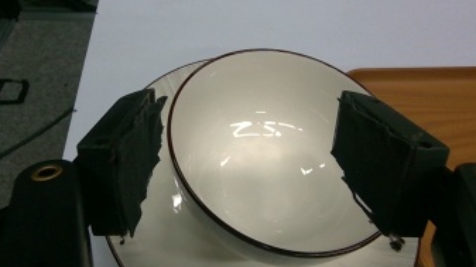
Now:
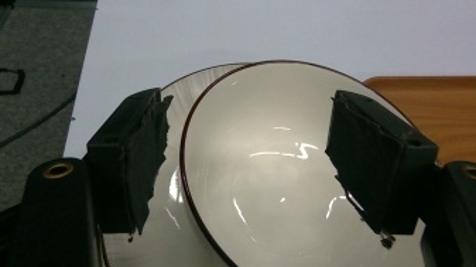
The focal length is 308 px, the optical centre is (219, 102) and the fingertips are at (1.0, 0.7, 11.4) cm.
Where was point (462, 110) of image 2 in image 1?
[441, 99]
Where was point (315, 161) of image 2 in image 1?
[301, 143]
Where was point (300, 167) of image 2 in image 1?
[284, 149]
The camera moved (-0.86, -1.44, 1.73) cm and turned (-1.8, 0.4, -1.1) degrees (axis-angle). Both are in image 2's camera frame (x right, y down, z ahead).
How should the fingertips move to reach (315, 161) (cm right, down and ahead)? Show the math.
In image 1: (301, 143)
Lens distortion: small
Without the rotation = (301, 143) rotated by (1.8, -0.4, 1.1) degrees = (298, 135)
Disparity in y = 135 − 161 = -26 px
Pixels from centre = 135 − 102 = 33 px
Depth = (focal length × move down − pixels from centre × move ahead) / disparity = (308 × (-1.44) − 33 × 1.73) / (-26) = (-443.52 − 57.09) / (-26) = -500.61 / (-26) = 19.3 cm
Right of the camera = (x − centre x) × depth / focal length = (315 − 219) × 19.3 / 308 = 6.0 cm
Down from the camera = (y − centre y) × depth / focal length = (161 − 102) × 19.3 / 308 = 3.7 cm
From the fingertips = (right, down, depth) − fingertips = (6.0, 3.7, 19.3) − (1.0, 0.7, 11.4) = (5.0, 3.0, 7.9) cm
If I closed now, would that point be between the fingertips? no
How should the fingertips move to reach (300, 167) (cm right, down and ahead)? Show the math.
In image 1: (284, 149)
Lens distortion: small
Without the rotation = (284, 149) rotated by (1.8, -0.4, 1.1) degrees = (281, 140)
Disparity in y = 140 − 167 = -27 px
Pixels from centre = 140 − 102 = 38 px
Depth = (focal length × move down − pixels from centre × move ahead) / disparity = (308 × (-1.44) − 38 × 1.73) / (-27) = (-443.52 − 65.74) / (-27) = -509.26 / (-27) = 18.9 cm
Right of the camera = (x − centre x) × depth / focal length = (300 − 219) × 18.9 / 308 = 5.0 cm
Down from the camera = (y − centre y) × depth / focal length = (167 − 102) × 18.9 / 308 = 4.0 cm
From the fingertips = (right, down, depth) − fingertips = (5.0, 4.0, 18.9) − (1.0, 0.7, 11.4) = (4.0, 3.3, 7.5) cm
If I closed now, would that point be between the fingertips? no
